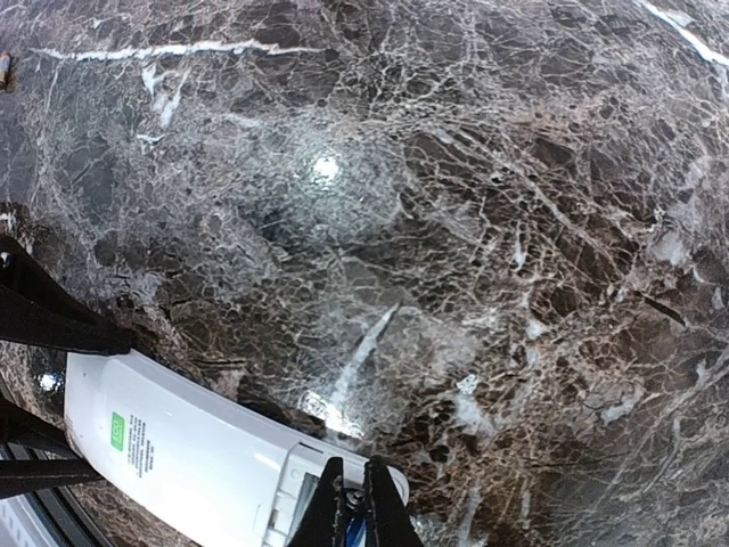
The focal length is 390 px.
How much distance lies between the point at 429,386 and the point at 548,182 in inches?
2.74

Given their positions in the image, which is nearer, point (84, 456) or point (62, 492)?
point (84, 456)

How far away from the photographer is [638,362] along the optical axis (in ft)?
0.302

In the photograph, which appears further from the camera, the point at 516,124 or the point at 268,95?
the point at 268,95

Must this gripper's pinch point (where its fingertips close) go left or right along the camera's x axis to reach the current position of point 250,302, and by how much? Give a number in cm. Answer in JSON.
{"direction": "left", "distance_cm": 3.5}

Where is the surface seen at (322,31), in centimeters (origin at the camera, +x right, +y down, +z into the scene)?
(-1.2, -9.2, 12.8)

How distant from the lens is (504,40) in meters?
0.110

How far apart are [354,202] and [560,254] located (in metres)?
0.064

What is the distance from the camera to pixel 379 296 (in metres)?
0.114

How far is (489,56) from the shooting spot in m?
0.111

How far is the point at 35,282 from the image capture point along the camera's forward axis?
119 mm

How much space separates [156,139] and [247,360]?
10.1 centimetres

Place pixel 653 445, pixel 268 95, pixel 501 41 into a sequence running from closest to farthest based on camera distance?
pixel 653 445 → pixel 501 41 → pixel 268 95

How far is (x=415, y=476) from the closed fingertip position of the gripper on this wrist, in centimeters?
2.4

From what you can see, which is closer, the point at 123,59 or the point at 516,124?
the point at 516,124

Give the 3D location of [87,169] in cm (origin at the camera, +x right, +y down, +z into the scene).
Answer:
(-13.2, -5.2, 15.7)

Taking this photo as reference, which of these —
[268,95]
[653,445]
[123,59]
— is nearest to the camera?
[653,445]

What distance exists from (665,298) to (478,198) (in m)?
0.066

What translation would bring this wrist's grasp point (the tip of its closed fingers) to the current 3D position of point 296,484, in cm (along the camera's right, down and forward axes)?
(-1.7, 0.9, 0.7)

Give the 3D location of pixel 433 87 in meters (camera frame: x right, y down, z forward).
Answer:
(0.026, -0.061, 0.115)

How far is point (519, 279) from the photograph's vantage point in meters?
0.104

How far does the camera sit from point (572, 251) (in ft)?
0.330

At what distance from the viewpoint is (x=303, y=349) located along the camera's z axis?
0.391 feet

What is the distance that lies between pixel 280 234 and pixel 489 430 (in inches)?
3.48

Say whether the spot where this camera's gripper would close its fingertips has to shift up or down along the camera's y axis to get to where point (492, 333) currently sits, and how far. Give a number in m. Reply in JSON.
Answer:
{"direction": "up", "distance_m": 0.035}

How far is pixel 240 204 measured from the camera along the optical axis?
13.0cm

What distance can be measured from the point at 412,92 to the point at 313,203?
49 mm
